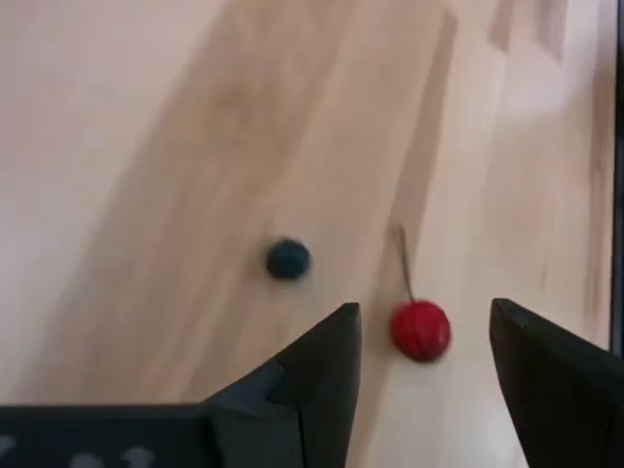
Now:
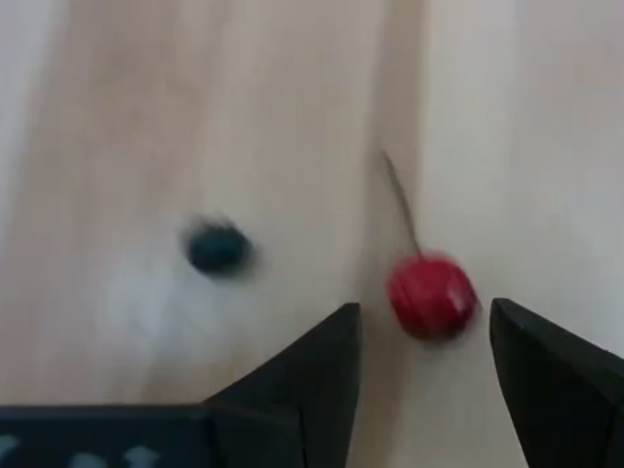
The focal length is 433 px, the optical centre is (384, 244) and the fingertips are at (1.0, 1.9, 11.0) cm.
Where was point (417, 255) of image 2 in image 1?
[411, 301]
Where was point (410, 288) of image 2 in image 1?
[405, 320]
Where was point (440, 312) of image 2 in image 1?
[430, 341]
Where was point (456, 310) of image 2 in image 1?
[438, 339]
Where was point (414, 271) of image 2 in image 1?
[409, 310]
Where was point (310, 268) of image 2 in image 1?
[341, 292]
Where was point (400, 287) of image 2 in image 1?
[397, 319]
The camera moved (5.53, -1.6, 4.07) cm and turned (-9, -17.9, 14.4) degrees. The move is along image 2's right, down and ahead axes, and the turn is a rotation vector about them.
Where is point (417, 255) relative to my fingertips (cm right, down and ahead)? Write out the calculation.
Match in image 1: (411, 301)
Lens distortion: small
With the camera's turn undone = (411, 301) rotated by (9, 17.9, -14.4) degrees = (558, 208)
Disparity in x = 558 - 417 = 141 px
Pixels from centre = 558 - 384 = 174 px
Depth = (focal length * move right - pixels from centre * move ahead) / disparity = (433 * 5.53 - 174 * 4.07) / 141 = (2394.49 - 708.18) / 141 = 1686.31 / 141 = 12.0 cm
Right of the camera = (x - centre x) * depth / focal length = (417 - 384) * 12.0 / 433 = 0.9 cm
Down from the camera = (y - centre y) * depth / focal length = (255 - 244) * 12.0 / 433 = 0.3 cm
From the fingertips = (right, down, depth) - fingertips = (0.9, 0.3, 12.0) - (1.0, 1.9, 11.0) = (-0.1, -1.6, 1.0) cm
Is that point where the fingertips would close? maybe
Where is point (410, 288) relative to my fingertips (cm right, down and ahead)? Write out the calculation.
Match in image 1: (405, 320)
Lens distortion: small
With the camera's turn undone = (405, 320) rotated by (9, 17.9, -14.4) degrees = (556, 229)
Disparity in x = 556 - 410 = 146 px
Pixels from centre = 556 - 384 = 172 px
Depth = (focal length * move right - pixels from centre * move ahead) / disparity = (433 * 5.53 - 172 * 4.07) / 146 = (2394.49 - 700.04) / 146 = 1694.45 / 146 = 11.6 cm
Right of the camera = (x - centre x) * depth / focal length = (410 - 384) * 11.6 / 433 = 0.7 cm
Down from the camera = (y - centre y) * depth / focal length = (288 - 244) * 11.6 / 433 = 1.2 cm
From the fingertips = (right, down, depth) - fingertips = (0.7, 1.2, 11.6) - (1.0, 1.9, 11.0) = (-0.3, -0.7, 0.6) cm
Is that point where the fingertips would close? maybe
